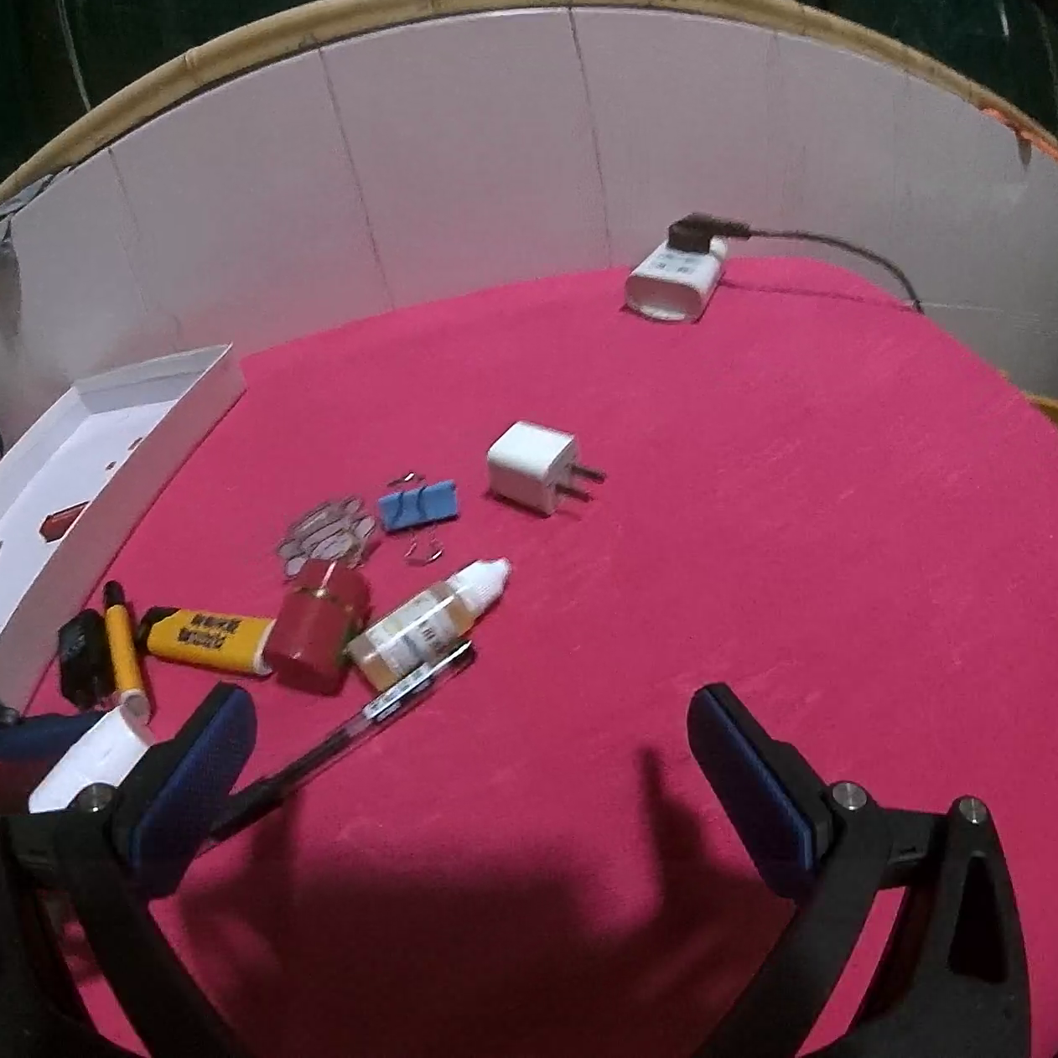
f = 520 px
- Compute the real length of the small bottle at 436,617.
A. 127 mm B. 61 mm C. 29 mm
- B
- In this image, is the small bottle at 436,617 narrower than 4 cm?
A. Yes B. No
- A
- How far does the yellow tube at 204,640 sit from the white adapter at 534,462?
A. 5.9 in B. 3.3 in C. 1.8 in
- A
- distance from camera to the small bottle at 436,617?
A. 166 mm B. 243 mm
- A
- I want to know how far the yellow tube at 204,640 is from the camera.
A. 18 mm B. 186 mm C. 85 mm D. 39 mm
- B
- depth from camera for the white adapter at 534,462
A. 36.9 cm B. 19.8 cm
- B
